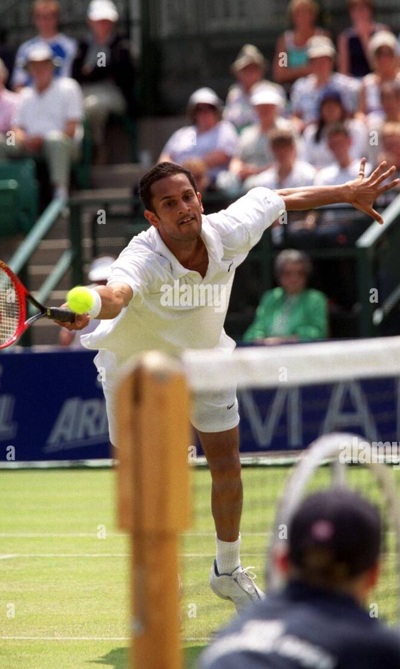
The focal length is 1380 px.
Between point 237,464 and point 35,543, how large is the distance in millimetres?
3153

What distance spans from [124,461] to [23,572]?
509 cm

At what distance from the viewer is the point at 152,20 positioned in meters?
18.5

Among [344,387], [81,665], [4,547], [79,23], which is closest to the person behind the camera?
[81,665]

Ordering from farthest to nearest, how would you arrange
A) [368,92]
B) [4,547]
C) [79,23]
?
[79,23] → [368,92] → [4,547]

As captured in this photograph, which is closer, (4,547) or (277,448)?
(4,547)

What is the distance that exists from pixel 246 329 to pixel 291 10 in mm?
4584

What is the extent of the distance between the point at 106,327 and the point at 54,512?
4.47 m

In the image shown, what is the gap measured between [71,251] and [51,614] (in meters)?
8.38

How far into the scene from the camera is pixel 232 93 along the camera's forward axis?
16.3m

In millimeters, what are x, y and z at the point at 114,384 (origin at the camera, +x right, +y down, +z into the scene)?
(-423, 247, 6781)

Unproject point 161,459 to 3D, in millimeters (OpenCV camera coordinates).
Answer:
(-91, 300, 3305)

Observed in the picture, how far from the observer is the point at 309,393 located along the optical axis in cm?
1278

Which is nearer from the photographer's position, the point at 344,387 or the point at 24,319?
the point at 24,319

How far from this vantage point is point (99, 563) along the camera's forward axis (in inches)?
333

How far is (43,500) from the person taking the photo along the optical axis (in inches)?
454

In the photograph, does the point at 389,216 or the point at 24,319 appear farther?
the point at 389,216

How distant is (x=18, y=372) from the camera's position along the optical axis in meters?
13.7

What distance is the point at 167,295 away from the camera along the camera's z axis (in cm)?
648

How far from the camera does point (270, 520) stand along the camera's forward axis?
9637mm

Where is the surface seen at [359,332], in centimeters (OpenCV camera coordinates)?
(154, -2, 1331)

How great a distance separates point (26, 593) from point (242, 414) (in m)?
5.51

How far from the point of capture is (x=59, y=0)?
737 inches
